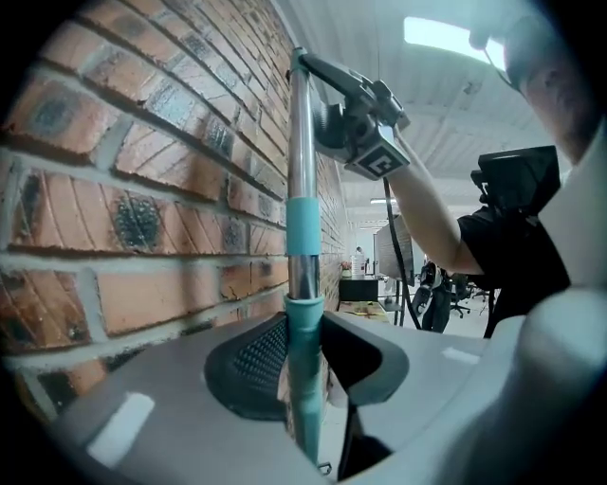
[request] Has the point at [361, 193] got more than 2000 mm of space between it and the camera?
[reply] Yes
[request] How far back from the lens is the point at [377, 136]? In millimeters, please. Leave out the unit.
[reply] 129
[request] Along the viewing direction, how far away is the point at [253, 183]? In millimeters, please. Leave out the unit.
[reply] 220
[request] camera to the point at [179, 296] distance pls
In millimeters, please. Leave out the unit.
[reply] 105
